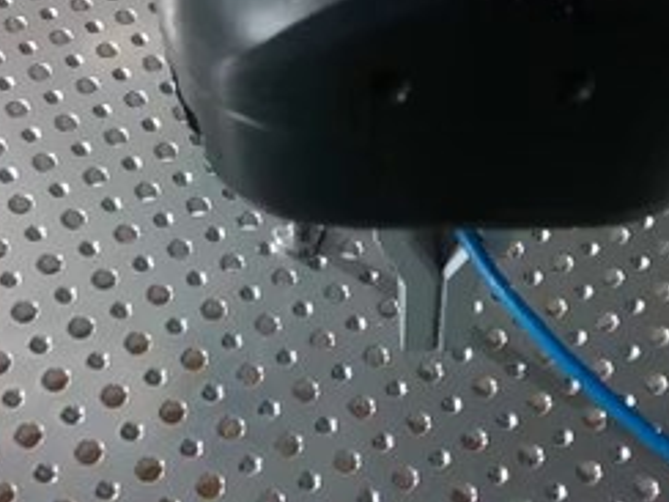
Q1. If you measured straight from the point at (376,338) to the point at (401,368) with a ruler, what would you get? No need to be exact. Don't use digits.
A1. Fourteen millimetres

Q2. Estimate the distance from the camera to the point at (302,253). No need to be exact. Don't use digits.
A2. Three hundred twelve millimetres

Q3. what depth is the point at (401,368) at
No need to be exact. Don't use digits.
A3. Two hundred ninety-two millimetres

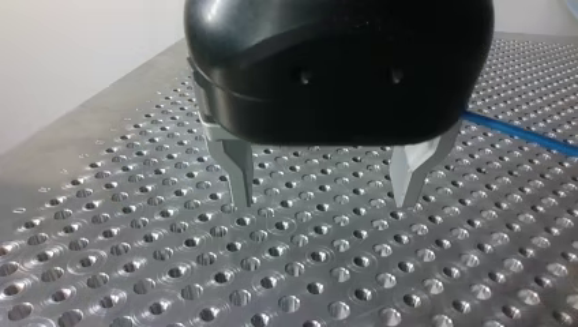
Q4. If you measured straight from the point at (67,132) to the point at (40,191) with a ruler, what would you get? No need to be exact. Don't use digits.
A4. Seventy-six millimetres

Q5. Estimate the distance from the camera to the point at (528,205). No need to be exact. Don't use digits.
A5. Two hundred thirty-seven millimetres

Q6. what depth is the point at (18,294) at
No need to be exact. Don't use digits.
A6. One hundred sixty-four millimetres

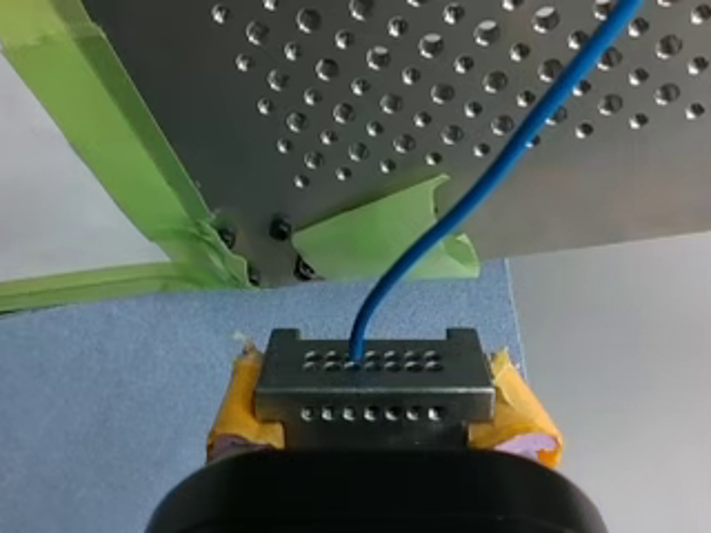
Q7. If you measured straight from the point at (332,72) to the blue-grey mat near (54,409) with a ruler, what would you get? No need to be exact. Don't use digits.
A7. Three hundred twenty-eight millimetres

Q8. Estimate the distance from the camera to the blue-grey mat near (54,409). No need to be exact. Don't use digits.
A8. Four hundred fifty-nine millimetres

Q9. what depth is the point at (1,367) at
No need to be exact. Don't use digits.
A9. Four hundred forty millimetres

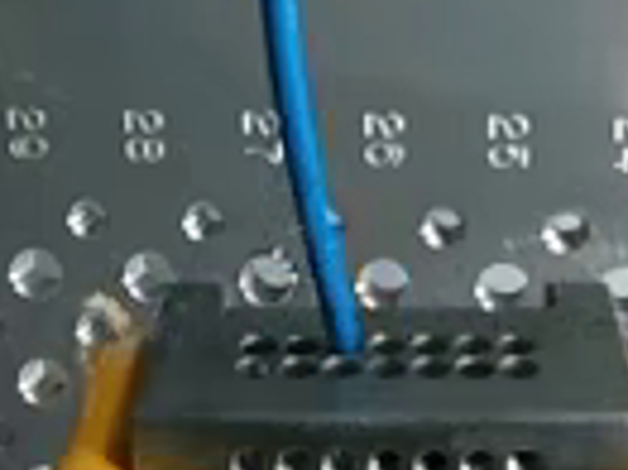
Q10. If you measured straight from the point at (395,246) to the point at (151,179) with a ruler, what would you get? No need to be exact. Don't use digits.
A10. Forty-two millimetres

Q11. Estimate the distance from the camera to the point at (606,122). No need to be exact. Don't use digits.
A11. Two hundred twenty-six millimetres

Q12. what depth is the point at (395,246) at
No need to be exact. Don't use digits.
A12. Two hundred thirty-seven millimetres

